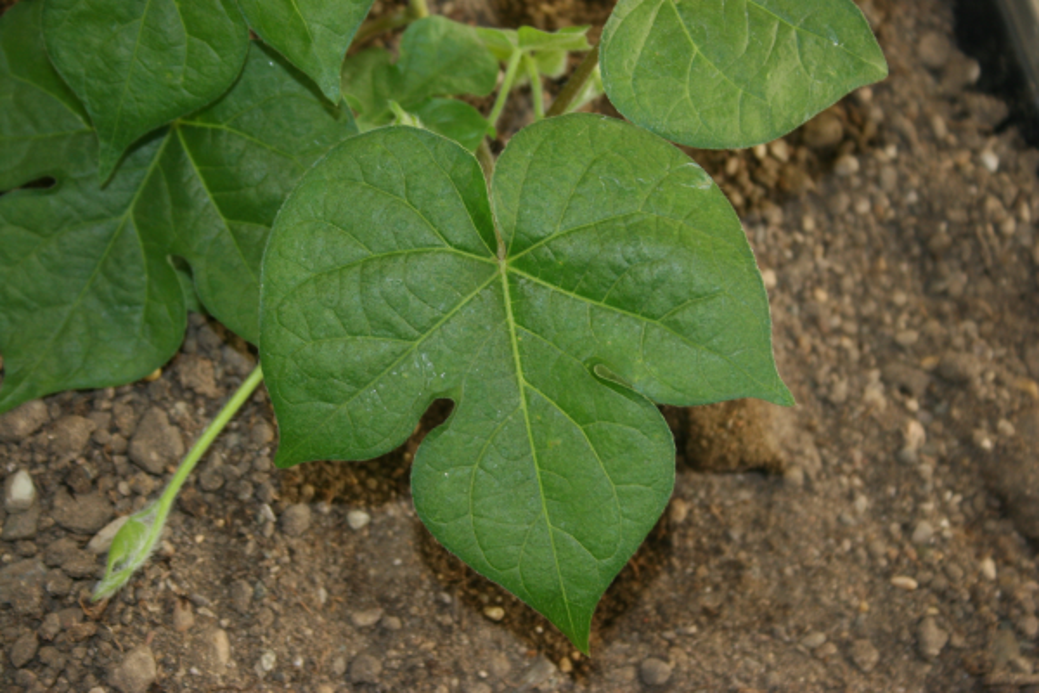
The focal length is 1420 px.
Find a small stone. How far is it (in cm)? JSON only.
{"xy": [156, 442], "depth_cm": 24.6}
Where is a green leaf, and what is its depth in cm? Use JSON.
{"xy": [515, 338], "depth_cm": 21.7}
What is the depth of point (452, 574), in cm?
25.8
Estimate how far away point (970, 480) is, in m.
0.285
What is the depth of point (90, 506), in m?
0.238
